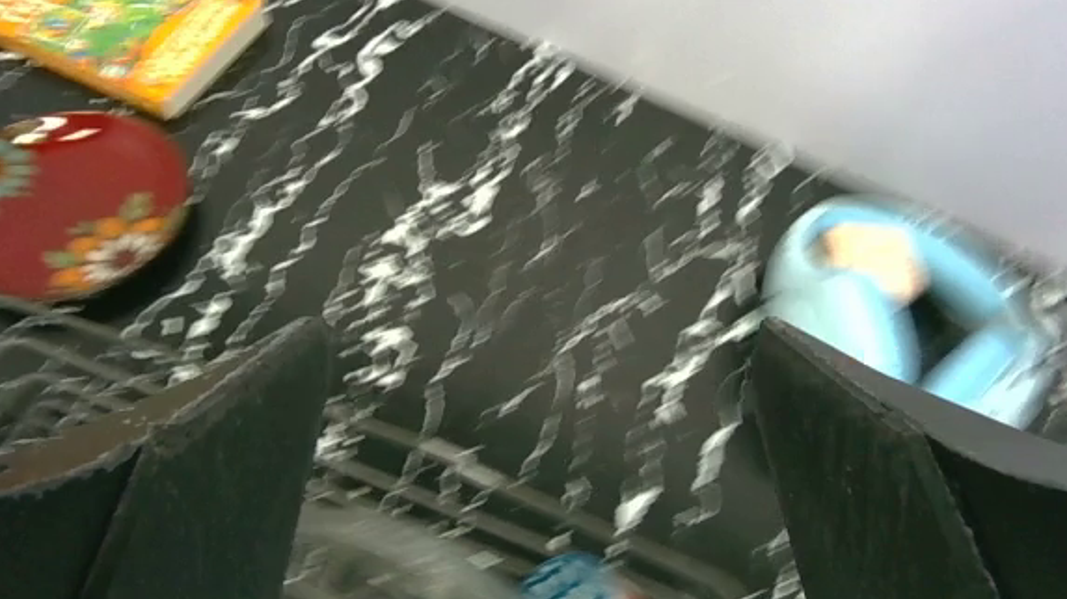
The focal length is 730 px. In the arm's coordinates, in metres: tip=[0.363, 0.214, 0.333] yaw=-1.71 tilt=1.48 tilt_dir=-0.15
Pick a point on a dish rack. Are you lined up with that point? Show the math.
Dish rack: pixel (75, 371)
Spot straight below the gripper: (479, 597)
Error right in the picture ≈ -0.256 m
Error up in the picture ≈ 0.121 m
Picture right, in the arm's axes = (cos(yaw), sin(yaw)) = (cos(-1.71), sin(-1.71)) = (-0.139, -0.990)
Picture up, in the arm's axes = (-sin(yaw), cos(yaw)) = (0.990, -0.139)
Move = error right × picture right + error up × picture up = -0.256 × (-0.139, -0.990) + 0.121 × (0.990, -0.139) = (0.155, 0.237) m
New position = tip + move = (0.363, 0.214) + (0.155, 0.237) = (0.518, 0.451) m
Length of the move = √(0.155² + 0.237²) = 0.283 m
Lined up (within 0.02 m)? 0.283 ≥ 0.02, so no
